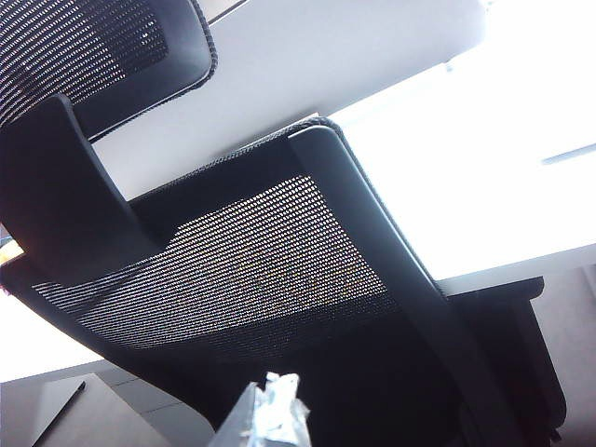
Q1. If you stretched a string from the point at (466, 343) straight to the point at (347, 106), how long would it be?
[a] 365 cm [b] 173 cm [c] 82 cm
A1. c

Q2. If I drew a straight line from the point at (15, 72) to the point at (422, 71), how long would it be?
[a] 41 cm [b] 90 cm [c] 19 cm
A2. b

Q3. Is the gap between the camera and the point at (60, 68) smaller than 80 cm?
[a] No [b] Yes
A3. b

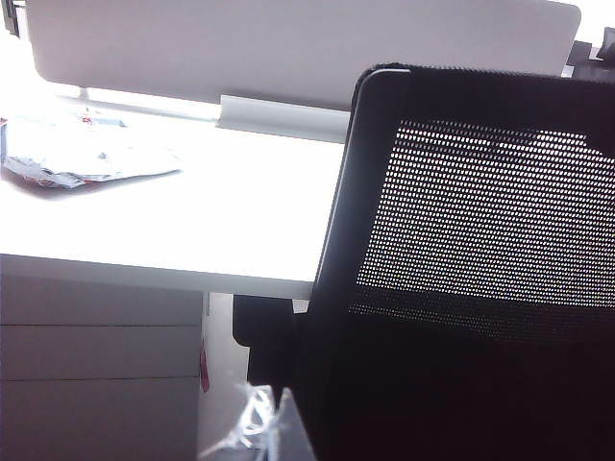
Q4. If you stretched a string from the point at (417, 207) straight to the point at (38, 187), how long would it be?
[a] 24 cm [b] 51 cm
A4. b

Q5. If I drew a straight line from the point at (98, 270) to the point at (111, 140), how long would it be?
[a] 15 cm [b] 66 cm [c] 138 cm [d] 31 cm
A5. d

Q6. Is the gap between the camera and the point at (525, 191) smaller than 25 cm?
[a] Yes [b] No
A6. b

